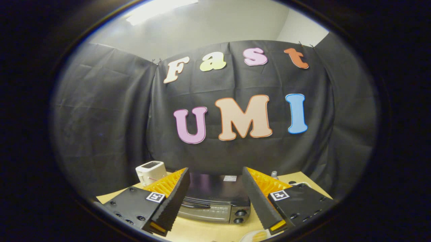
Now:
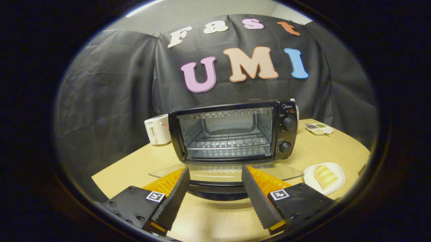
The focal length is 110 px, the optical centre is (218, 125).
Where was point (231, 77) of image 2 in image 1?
[220, 135]
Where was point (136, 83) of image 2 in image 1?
[131, 121]
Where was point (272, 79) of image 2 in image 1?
[264, 137]
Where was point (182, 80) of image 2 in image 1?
[174, 126]
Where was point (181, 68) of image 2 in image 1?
[174, 113]
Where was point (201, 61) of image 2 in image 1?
[193, 110]
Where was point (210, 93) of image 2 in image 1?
[200, 146]
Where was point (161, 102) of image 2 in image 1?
[154, 144]
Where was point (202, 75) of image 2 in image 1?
[193, 126]
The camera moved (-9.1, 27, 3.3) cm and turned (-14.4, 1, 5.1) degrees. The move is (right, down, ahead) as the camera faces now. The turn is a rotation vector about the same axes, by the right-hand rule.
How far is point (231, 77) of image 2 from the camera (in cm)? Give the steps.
In image 1: (220, 135)
Lens distortion: too large to triangulate
Depth ≈ 72.8 cm
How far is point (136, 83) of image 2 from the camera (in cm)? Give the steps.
In image 1: (131, 121)
Lens distortion: too large to triangulate
Depth ≈ 70.3 cm
